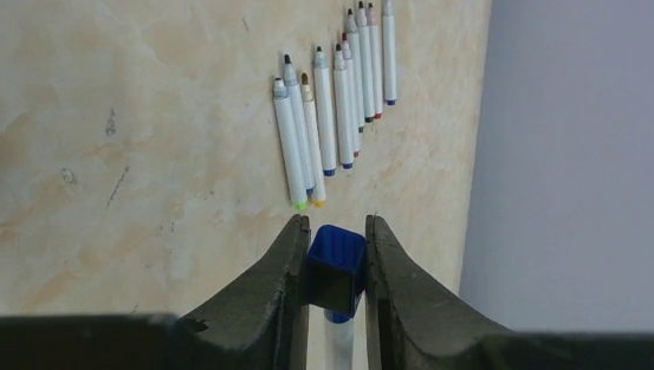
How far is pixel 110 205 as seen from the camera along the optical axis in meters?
0.20

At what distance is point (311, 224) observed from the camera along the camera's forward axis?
1.127 feet

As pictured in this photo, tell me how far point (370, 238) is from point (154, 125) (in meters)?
0.13

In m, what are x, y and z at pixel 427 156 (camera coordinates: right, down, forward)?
(0.105, -0.030, 0.531)

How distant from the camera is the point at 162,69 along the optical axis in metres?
0.21

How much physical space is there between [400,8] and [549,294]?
52.3 centimetres

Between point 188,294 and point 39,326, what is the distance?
0.732ft

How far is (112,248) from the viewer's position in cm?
20.6

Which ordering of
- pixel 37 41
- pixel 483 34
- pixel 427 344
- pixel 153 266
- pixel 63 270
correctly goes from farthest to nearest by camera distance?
pixel 483 34, pixel 153 266, pixel 63 270, pixel 37 41, pixel 427 344

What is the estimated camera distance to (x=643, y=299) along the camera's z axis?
0.69 m

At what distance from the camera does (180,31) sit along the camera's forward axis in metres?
0.22

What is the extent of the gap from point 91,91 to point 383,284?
5.60 inches

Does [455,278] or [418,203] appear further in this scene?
[455,278]

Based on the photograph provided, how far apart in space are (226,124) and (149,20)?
65 millimetres

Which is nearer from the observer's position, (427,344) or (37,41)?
(427,344)

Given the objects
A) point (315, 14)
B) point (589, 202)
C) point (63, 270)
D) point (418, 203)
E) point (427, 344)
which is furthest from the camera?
point (589, 202)

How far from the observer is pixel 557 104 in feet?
2.35

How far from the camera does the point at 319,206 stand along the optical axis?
13.44 inches

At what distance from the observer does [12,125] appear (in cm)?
16.4

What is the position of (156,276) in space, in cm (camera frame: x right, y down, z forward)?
(-7.5, 4.0, 22.9)

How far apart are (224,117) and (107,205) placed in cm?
7.4

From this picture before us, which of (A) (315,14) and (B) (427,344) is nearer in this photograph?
(B) (427,344)

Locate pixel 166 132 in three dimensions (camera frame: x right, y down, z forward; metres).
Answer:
(-0.069, -0.022, 0.220)
